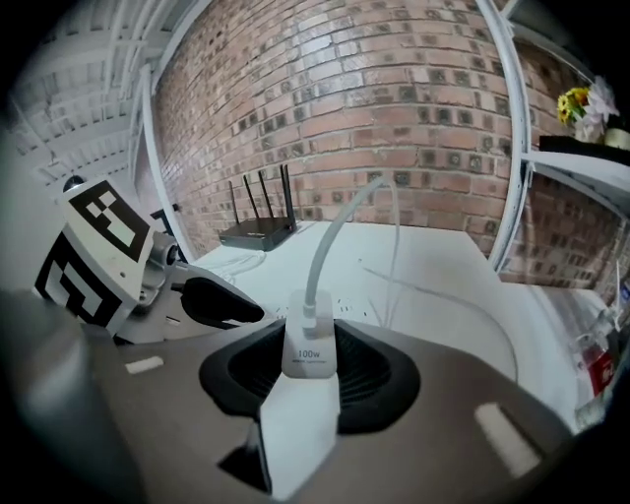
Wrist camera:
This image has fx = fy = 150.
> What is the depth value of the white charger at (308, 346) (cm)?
~8.6 centimetres
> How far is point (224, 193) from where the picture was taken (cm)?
~75.8 centimetres
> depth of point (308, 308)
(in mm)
~89 millimetres
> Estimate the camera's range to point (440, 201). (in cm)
~34.3 centimetres
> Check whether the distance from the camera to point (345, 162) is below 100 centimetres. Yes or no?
Yes
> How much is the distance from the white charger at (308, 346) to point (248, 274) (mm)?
~280 millimetres
